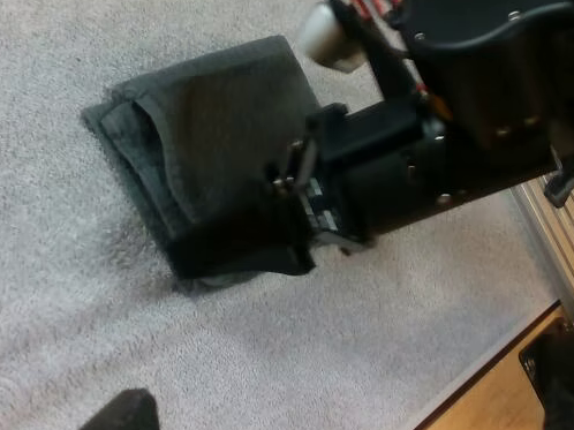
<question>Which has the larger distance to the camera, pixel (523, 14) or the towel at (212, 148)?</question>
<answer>Looks like the towel at (212, 148).</answer>
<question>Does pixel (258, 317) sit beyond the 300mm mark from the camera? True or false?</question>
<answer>True.</answer>
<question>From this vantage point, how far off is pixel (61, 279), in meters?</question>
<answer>0.375m from the camera.</answer>
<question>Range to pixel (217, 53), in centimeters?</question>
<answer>Its depth is about 47.1cm.</answer>
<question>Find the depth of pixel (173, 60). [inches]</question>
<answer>The camera is 18.2in from pixel (173, 60).</answer>
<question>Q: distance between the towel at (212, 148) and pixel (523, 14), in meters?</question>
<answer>Best guess: 0.256m.</answer>
